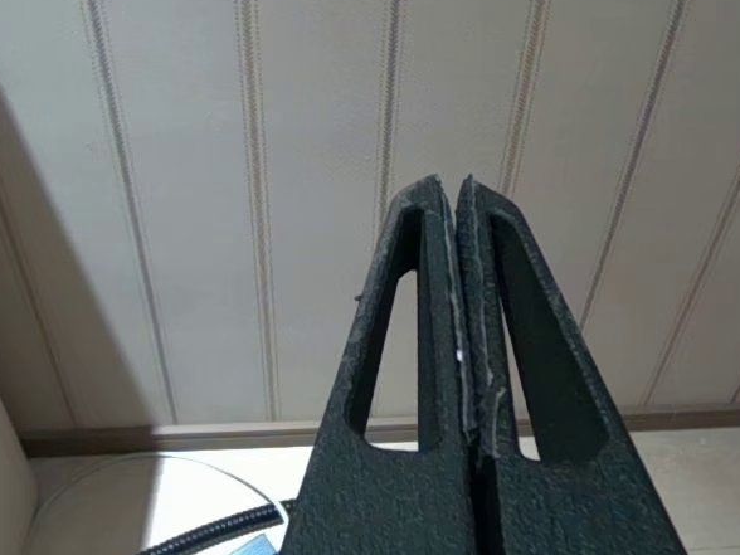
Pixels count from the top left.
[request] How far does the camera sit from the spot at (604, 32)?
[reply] 74.9 cm
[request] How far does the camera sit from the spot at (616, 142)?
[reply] 84.4 cm
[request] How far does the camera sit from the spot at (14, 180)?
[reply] 84.7 cm
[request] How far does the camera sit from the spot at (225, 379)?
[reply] 110.3 cm
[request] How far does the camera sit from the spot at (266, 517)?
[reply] 109.1 cm
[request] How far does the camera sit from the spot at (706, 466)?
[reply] 116.2 cm
